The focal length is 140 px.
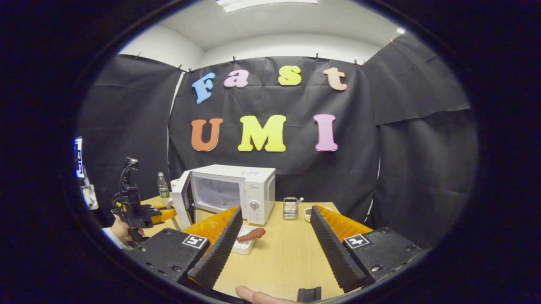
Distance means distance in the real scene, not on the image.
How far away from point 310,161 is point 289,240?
629 mm

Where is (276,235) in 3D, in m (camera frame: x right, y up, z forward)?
(0.014, -0.370, 0.457)

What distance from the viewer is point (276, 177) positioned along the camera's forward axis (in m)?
0.961

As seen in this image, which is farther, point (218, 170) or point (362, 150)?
point (362, 150)

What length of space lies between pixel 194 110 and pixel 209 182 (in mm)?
752

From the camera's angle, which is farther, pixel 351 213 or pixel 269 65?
pixel 269 65

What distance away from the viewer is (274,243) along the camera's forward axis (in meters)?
0.402

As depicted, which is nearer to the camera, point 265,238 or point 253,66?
point 265,238

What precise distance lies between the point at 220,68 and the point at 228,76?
199 mm

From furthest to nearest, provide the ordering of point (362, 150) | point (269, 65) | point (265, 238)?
point (269, 65)
point (362, 150)
point (265, 238)

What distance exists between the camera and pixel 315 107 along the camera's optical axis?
0.939 m

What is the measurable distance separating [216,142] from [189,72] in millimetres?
1064

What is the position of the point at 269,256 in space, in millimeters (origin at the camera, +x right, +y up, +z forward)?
(-14, -377, 322)

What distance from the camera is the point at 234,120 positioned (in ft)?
3.366

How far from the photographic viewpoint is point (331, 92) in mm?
916

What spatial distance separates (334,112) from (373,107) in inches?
15.89

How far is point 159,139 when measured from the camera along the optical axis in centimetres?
85.7

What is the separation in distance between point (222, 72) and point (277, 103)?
69.9 centimetres

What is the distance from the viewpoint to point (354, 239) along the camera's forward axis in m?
0.063

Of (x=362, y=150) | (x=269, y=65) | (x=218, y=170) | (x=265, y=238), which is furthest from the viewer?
(x=269, y=65)

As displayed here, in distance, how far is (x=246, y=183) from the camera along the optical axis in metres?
0.527

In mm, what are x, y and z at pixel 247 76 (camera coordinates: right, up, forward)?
(-235, 806, 1014)

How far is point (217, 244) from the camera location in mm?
70
